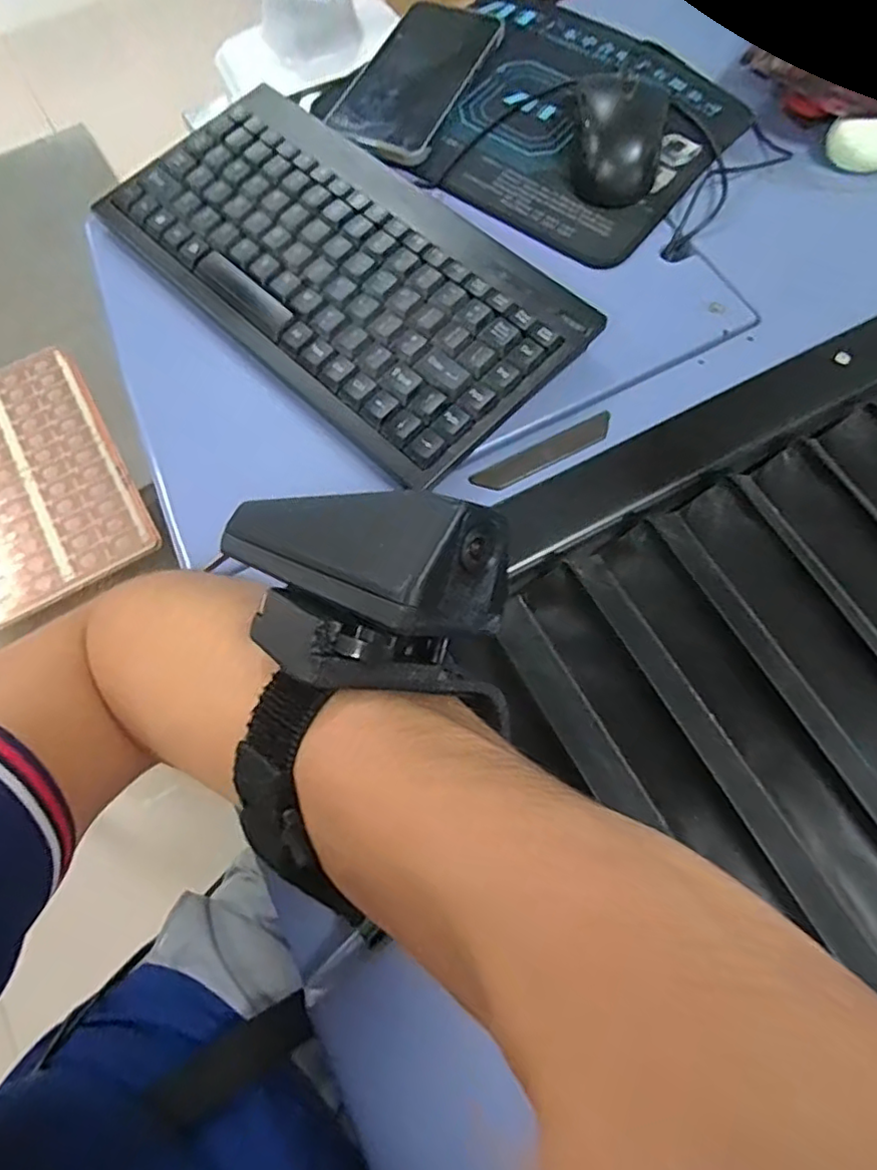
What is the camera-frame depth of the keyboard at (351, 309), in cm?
36.8
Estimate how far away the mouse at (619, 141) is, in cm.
40.1
